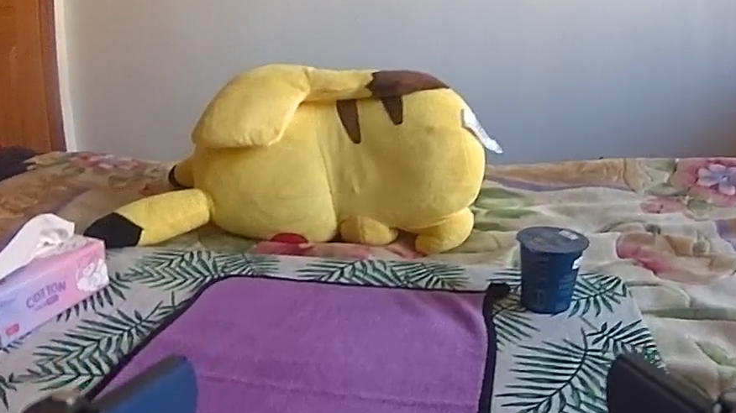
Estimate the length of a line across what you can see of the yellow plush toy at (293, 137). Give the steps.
Real size ≈ 21.6 cm
Edges: (291, 233), (295, 66)
Apparent size = √((295 - 291)² + (233 - 66)²) = 167 px
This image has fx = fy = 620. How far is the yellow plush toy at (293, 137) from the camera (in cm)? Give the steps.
Distance = focal length × real size / apparent size = 620 × 21.6 / 167 = 80.2 cm
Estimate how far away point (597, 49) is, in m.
1.660
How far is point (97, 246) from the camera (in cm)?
57.9
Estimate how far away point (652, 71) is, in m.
1.654
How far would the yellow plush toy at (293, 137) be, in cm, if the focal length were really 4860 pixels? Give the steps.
Distance = focal length × real size / apparent size = 4860 × 21.6 / 167 = 628.6 cm
